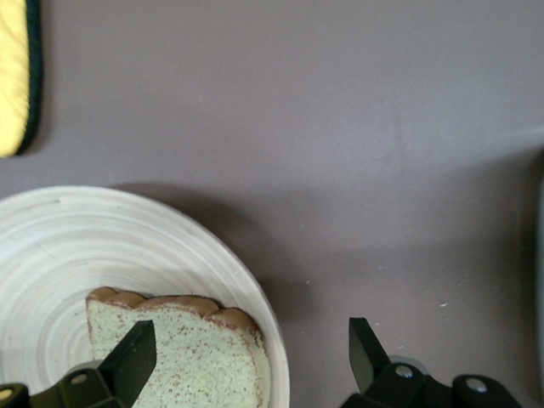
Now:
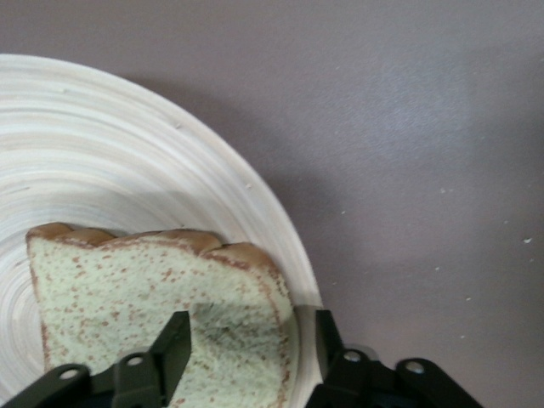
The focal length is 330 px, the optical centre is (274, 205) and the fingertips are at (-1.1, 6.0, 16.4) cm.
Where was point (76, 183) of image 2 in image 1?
[119, 261]
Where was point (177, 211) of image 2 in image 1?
[189, 282]
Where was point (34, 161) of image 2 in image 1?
[93, 247]
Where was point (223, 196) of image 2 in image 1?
[220, 277]
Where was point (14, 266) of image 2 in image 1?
[73, 315]
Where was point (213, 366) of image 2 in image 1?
[211, 394]
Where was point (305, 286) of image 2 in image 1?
[274, 339]
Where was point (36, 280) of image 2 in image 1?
[91, 329]
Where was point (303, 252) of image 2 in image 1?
[272, 317]
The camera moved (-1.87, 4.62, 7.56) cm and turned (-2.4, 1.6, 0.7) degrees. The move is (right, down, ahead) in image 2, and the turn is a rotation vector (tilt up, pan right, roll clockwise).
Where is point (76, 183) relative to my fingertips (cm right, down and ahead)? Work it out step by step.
Match in image 1: (119, 261)
Lens distortion: small
Corrected for the turn = (119, 261) rotated by (2.4, -1.6, -0.7) degrees = (109, 249)
Shift in y = 249 - 183 = 66 px
Pixels from centre = 249 - 205 = 44 px
Depth = (focal length * move down - pixels from centre * move ahead) / shift = (330 * 4.62 - 44 * 7.56) / 66 = (1524.6 - 332.64) / 66 = 1191.96 / 66 = 18.1 cm
Right of the camera = (x - centre x) * depth / focal length = (76 - 274) * 18.1 / 330 = -10.9 cm
Down from the camera = (y - centre y) * depth / focal length = (183 - 205) * 18.1 / 330 = -1.2 cm
Offset = (right, down, depth) - fingertips = (-10.9, -1.2, 18.1) - (-1.1, 6.0, 16.4) = (-9.8, -7.2, 1.7) cm
Between the fingers? no
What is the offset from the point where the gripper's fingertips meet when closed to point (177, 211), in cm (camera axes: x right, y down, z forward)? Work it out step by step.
Match in image 1: (189, 282)
Lens distortion: small
Corrected for the turn = (189, 282) rotated by (2.4, -1.6, -0.7) degrees = (181, 269)
Shift in y = 269 - 211 = 58 px
Pixels from centre = 269 - 205 = 64 px
Depth = (focal length * move down - pixels from centre * move ahead) / shift = (330 * 4.62 - 64 * 7.56) / 58 = (1524.6 - 483.84) / 58 = 1040.76 / 58 = 17.9 cm
Right of the camera = (x - centre x) * depth / focal length = (177 - 274) * 17.9 / 330 = -5.3 cm
Down from the camera = (y - centre y) * depth / focal length = (211 - 205) * 17.9 / 330 = 0.3 cm
Offset = (right, down, depth) - fingertips = (-5.3, 0.3, 17.9) - (-1.1, 6.0, 16.4) = (-4.2, -5.7, 1.5) cm
Between the fingers? no
